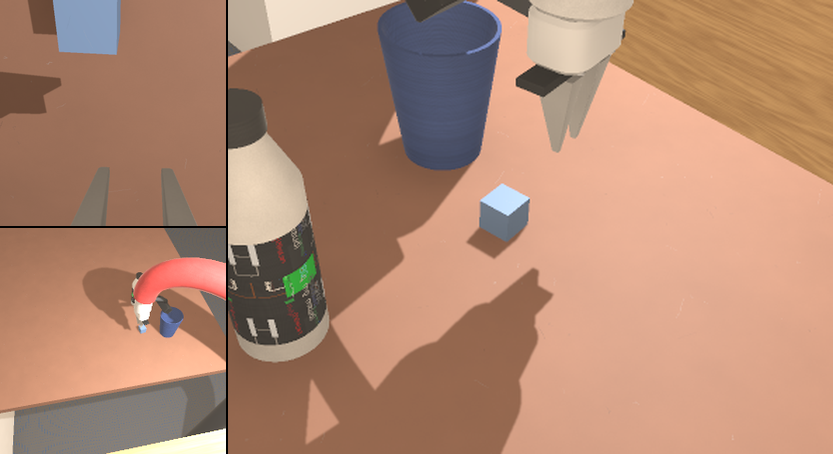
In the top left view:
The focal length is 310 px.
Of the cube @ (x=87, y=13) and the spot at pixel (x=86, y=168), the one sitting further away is the spot at pixel (x=86, y=168).
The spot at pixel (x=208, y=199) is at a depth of 22.3 centimetres.
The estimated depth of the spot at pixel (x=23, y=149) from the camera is 20.6 centimetres.
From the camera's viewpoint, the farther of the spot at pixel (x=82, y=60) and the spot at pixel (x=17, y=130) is the spot at pixel (x=17, y=130).
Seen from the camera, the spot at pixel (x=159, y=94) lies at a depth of 17.0 centimetres.
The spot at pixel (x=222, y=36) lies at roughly 14.7 centimetres from the camera.
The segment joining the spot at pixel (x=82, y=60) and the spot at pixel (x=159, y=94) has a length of 4.5 centimetres.
